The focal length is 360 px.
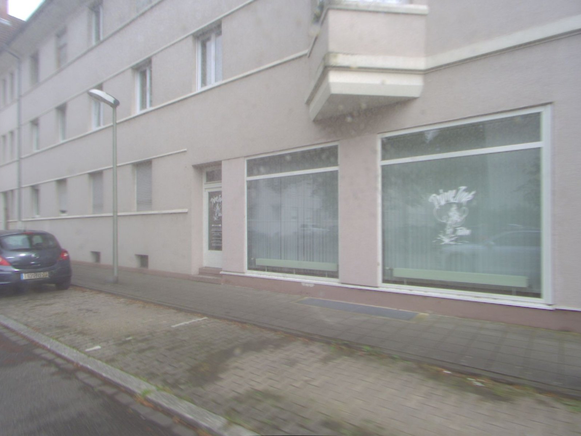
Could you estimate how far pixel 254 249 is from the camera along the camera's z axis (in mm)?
8690

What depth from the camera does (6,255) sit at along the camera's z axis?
7.67 m

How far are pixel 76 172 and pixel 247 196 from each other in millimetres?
9422

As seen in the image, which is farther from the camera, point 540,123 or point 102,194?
point 102,194

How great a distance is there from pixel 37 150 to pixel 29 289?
11427 mm

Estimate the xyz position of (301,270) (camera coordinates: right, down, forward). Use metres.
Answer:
(0.25, 1.12, 7.80)

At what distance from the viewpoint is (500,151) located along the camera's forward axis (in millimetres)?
5224

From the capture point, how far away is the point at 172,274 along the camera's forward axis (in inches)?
393

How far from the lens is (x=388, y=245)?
656cm

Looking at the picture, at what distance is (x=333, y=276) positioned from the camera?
7065 mm

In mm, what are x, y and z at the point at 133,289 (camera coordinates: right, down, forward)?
(-3636, 1591, 8235)

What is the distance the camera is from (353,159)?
6.65m

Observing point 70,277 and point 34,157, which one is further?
point 34,157

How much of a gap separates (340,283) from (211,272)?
4025 millimetres

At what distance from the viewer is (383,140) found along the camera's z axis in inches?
260

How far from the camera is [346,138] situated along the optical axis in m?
6.73

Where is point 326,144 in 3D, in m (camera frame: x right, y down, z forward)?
(0.72, -1.39, 7.04)

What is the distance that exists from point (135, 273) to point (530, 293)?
9978mm

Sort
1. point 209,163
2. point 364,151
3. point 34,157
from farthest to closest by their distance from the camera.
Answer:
point 34,157
point 209,163
point 364,151

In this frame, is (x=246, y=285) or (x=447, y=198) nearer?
(x=447, y=198)

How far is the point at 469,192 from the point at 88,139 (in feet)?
43.4

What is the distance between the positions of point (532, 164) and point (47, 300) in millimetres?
9218

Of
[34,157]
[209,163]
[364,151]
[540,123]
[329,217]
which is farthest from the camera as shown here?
[34,157]
